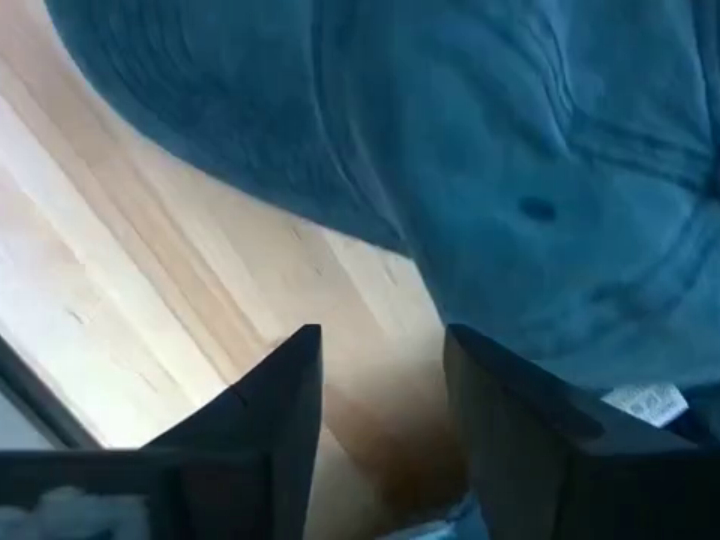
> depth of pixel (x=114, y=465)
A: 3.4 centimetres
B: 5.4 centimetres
A
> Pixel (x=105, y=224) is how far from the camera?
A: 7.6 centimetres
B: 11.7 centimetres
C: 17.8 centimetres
C
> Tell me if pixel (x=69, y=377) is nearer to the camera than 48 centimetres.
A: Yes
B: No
A
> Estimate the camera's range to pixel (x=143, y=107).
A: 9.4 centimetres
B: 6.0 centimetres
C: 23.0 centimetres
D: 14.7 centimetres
D
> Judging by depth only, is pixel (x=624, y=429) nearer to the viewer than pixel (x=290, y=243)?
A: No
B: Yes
B
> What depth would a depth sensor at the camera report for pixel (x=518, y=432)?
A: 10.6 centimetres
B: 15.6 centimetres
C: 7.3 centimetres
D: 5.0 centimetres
C
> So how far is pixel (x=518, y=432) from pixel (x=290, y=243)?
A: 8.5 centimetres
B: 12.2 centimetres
B
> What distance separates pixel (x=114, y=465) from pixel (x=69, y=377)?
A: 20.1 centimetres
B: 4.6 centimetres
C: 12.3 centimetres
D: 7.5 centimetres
A
